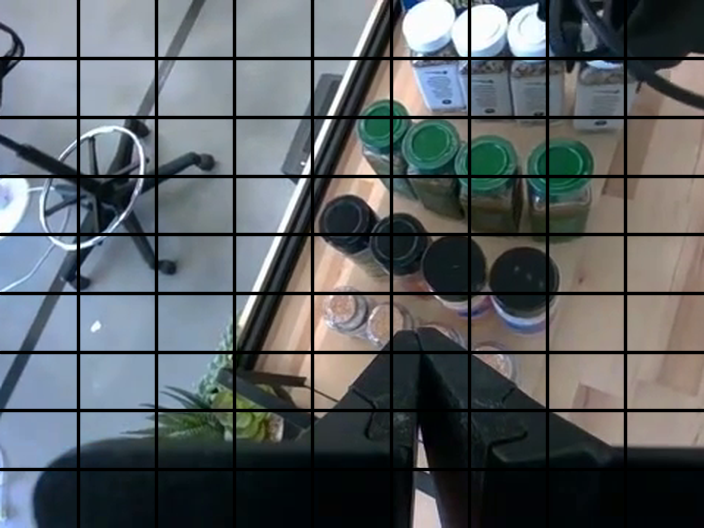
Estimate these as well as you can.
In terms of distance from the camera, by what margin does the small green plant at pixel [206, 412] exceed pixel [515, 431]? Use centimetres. ~38.2 cm
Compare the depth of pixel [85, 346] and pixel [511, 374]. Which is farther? pixel [85, 346]
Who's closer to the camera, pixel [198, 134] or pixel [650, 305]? pixel [650, 305]
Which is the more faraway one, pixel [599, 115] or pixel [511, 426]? pixel [599, 115]
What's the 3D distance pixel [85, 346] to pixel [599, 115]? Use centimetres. ~179.2 cm
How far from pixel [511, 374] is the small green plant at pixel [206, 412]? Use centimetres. ~27.7 cm
